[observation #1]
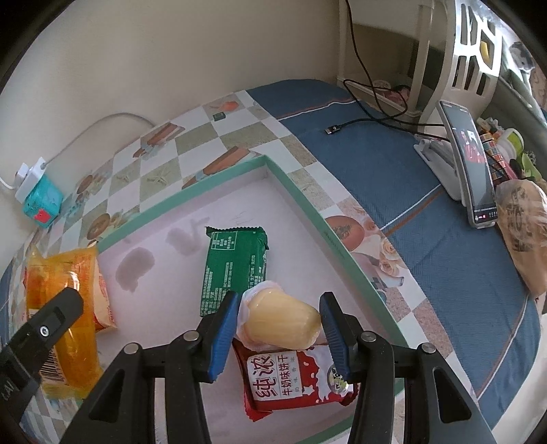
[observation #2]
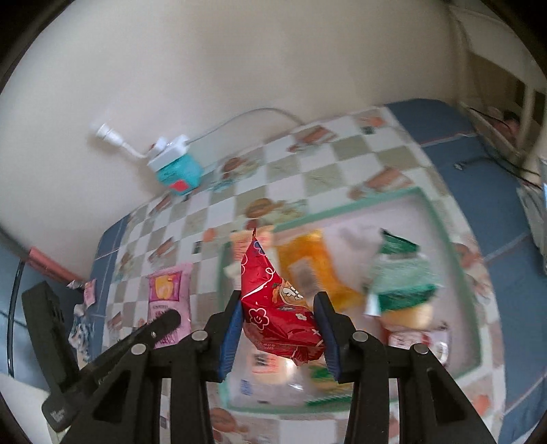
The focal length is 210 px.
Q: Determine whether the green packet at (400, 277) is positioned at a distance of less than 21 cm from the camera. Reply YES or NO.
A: YES
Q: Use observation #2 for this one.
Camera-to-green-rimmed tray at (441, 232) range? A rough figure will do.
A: It's about 20 cm away.
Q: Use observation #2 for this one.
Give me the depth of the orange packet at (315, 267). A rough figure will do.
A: 22 cm, roughly.
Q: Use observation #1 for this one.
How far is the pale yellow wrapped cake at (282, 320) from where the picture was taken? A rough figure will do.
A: Somewhere near 11 cm.
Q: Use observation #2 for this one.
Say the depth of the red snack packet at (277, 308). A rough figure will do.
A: I'd estimate 11 cm.
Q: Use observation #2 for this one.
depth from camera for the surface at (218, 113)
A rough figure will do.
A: Looks like 39 cm.
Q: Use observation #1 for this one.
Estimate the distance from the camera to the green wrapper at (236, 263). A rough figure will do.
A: The depth is 15 cm.
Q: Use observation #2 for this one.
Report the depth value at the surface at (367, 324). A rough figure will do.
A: Depth: 21 cm.
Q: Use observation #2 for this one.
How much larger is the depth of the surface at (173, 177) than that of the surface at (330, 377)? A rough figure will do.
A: Just about 26 cm.
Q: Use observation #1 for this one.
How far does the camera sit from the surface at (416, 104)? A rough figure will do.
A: Roughly 27 cm from the viewpoint.
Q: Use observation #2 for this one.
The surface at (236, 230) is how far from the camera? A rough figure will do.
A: 35 cm.
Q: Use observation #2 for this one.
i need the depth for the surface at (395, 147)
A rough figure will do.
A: The camera is 30 cm from the surface at (395, 147).
